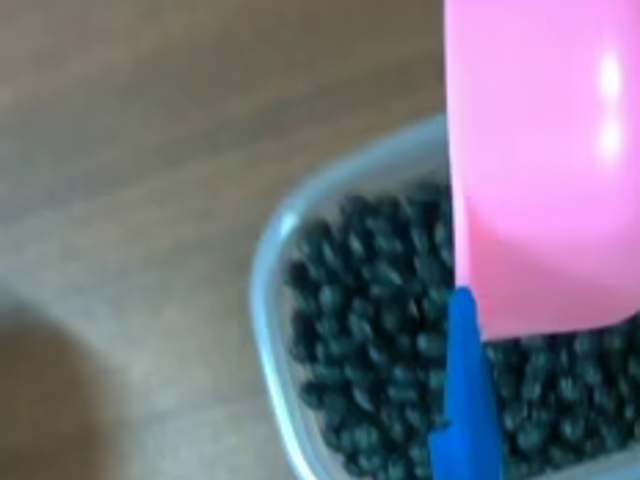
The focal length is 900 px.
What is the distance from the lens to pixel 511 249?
122mm

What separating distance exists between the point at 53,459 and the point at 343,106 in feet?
0.595

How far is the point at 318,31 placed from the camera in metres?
0.378

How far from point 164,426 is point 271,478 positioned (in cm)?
5.0

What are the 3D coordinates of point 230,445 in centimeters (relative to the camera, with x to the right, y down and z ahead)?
(-3.3, 7.9, 34.7)

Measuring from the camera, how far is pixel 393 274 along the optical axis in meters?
0.267

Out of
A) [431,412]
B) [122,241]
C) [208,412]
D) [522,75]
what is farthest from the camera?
[122,241]

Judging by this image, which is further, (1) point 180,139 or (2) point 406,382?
(1) point 180,139

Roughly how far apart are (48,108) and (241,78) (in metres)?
0.089

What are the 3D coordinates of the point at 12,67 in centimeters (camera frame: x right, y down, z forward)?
(-13.0, -7.3, 43.1)

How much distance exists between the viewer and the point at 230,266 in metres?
0.366

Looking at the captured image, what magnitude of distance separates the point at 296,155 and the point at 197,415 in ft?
0.356

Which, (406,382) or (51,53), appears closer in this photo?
(406,382)

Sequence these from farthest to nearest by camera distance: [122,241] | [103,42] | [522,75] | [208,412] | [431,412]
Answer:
1. [103,42]
2. [122,241]
3. [208,412]
4. [431,412]
5. [522,75]

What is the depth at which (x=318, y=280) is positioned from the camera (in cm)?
27.3

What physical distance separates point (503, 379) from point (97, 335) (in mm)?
185

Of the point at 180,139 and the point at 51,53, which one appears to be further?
the point at 51,53

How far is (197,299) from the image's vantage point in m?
0.368

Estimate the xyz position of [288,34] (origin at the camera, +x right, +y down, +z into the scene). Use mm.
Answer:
(-10, -83, 383)

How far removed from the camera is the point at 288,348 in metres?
0.270

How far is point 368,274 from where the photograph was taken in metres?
0.270

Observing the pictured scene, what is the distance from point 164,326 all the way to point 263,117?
0.304ft

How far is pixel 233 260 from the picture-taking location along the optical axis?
367 mm
